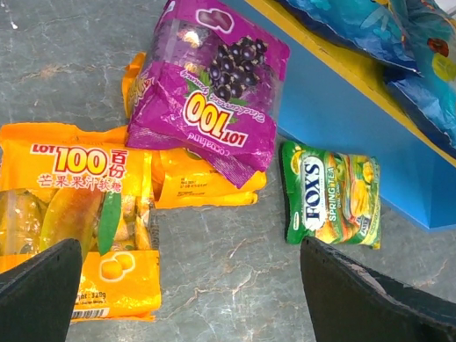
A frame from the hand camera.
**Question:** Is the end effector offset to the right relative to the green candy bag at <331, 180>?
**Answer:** no

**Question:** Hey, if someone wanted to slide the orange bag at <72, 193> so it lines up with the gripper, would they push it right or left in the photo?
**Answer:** right

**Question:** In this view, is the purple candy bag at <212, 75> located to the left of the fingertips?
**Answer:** no

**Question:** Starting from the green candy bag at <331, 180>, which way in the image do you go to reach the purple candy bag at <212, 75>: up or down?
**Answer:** up

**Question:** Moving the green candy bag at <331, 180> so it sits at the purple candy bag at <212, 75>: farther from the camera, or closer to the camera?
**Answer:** closer

